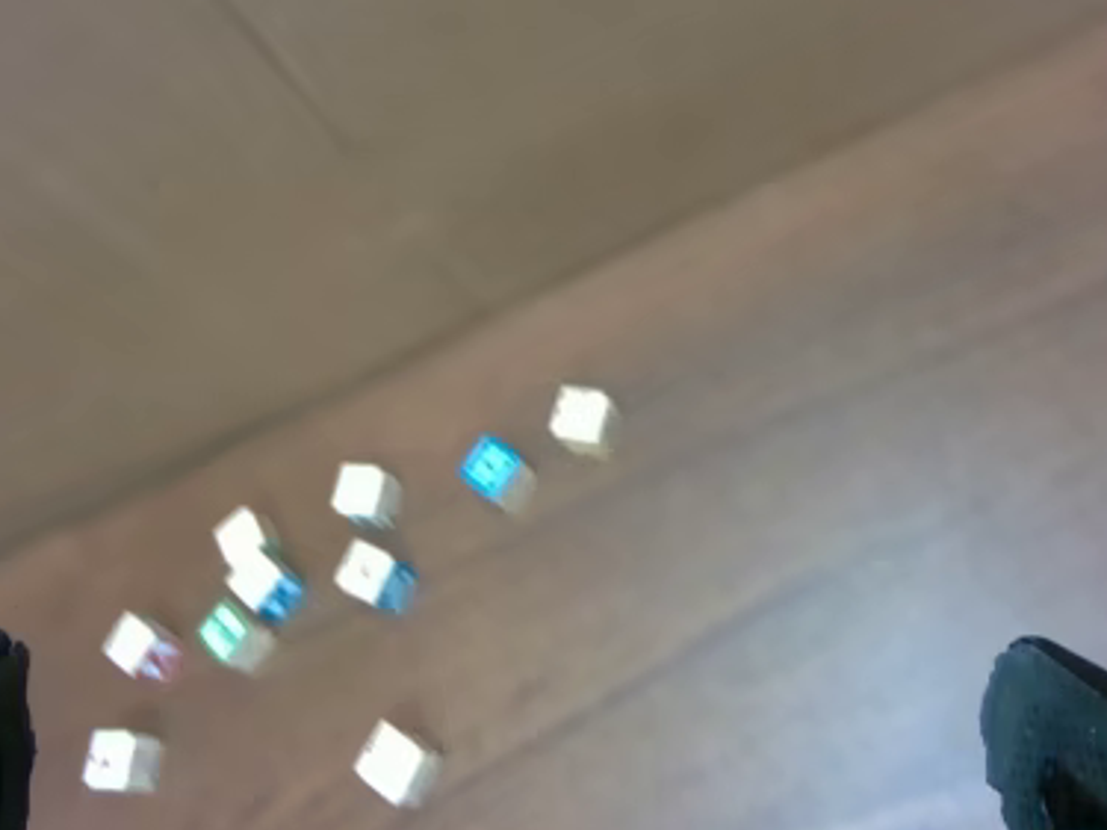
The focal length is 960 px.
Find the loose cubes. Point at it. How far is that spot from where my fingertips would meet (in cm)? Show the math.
Where the fingertips would meet: pixel (526, 684), depth ≈ 9.5 cm
Loose cubes: pixel (394, 757), depth ≈ 52.6 cm
Ahead = object depth − fingertip depth = 52.6 − 9.5 = 43.1 cm
Right of the fingertips ≈ -7.4 cm
Down from the fingertips ≈ 19.9 cm
Total distance = √(ahead² + right² + down²) = √(43.1² + (-7.4)² + 19.9²) = 48.0 cm
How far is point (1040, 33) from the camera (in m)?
0.60
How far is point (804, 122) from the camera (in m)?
0.61
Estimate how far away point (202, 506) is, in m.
0.72
